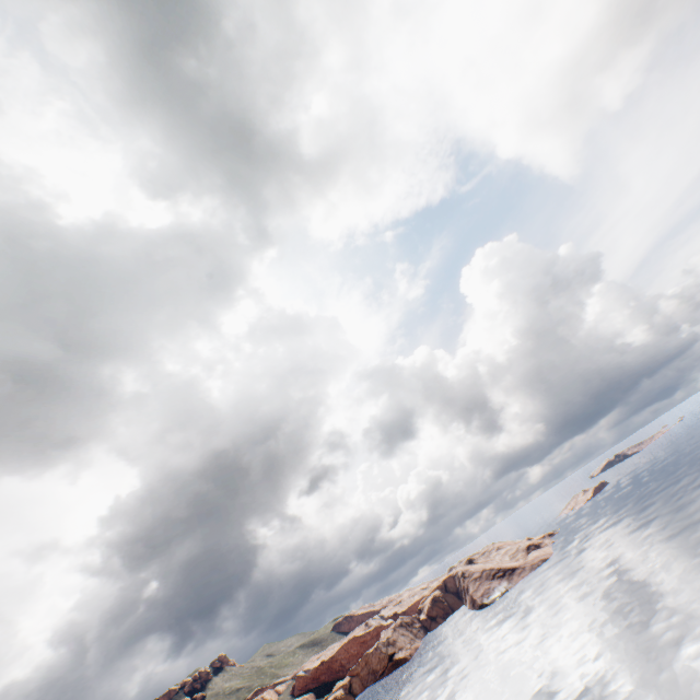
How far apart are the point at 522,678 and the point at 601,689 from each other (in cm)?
1756

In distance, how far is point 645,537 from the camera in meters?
73.8

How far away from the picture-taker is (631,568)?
64.2 m

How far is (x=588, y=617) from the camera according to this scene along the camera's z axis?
57.1 meters

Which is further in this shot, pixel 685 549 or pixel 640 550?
pixel 640 550

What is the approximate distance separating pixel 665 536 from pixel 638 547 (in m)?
6.02

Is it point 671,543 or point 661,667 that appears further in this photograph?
point 671,543

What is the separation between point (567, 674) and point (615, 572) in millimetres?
30281

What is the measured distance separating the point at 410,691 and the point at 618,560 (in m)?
53.7

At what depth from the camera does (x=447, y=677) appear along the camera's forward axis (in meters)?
72.1

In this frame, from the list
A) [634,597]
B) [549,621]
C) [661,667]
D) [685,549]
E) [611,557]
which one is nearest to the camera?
[661,667]

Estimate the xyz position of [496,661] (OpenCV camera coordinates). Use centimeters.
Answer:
(2686, 5723, 6438)

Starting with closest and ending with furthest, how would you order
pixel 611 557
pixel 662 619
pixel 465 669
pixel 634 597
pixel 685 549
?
pixel 662 619 → pixel 634 597 → pixel 685 549 → pixel 465 669 → pixel 611 557

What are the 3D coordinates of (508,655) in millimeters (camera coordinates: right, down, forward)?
(28575, 55272, 63281)

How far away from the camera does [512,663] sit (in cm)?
5947

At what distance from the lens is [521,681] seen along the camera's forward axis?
2051 inches

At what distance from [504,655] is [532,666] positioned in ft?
40.1

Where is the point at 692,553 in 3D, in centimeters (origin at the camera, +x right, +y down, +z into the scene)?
(5345, 3180, 5456)

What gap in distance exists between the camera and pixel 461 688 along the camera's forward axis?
63.2 m

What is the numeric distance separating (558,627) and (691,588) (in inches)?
945

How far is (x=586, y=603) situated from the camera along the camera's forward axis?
205ft

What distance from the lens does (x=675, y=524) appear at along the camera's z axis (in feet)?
230
